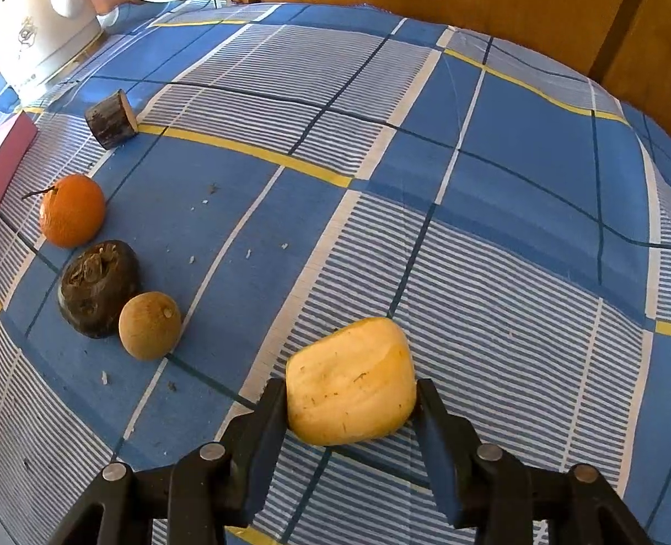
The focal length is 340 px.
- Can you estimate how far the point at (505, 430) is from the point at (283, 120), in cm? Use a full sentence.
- From the point at (283, 120) to the point at (505, 430) it is 19.2 cm.
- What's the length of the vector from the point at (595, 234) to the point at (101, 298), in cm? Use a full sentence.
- The distance from the point at (595, 234) to the point at (101, 298) is 24.4 cm.
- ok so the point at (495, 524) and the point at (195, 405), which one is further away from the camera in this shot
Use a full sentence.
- Checking the point at (495, 524) against the point at (195, 405), the farther from the camera turns out to be the point at (195, 405).
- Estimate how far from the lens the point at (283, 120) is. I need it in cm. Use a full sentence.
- The distance from the camera to the point at (283, 120) is 18.2 cm.
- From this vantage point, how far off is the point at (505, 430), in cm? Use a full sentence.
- The distance from the camera to the point at (505, 430) is 10.9 cm.
